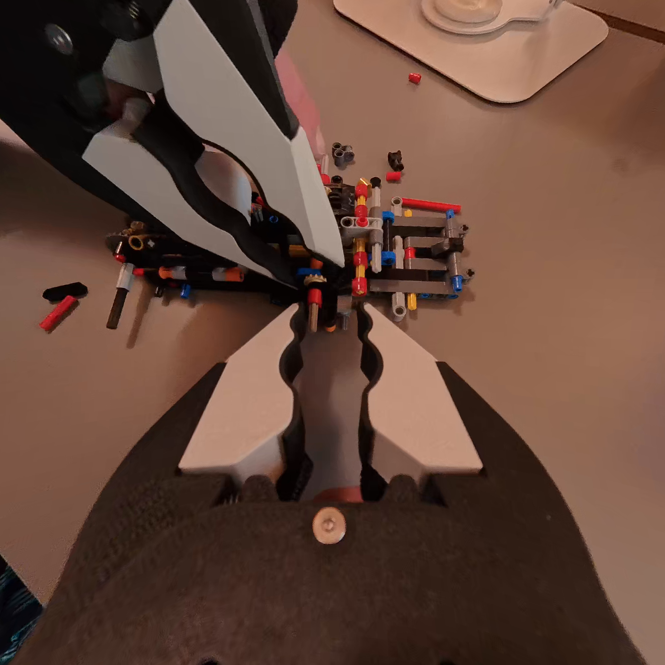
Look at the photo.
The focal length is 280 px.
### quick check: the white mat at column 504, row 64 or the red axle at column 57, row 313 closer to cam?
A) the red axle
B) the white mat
A

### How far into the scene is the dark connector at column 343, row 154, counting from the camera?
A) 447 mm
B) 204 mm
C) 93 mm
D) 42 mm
B

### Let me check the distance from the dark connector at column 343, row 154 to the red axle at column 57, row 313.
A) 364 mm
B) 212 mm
B

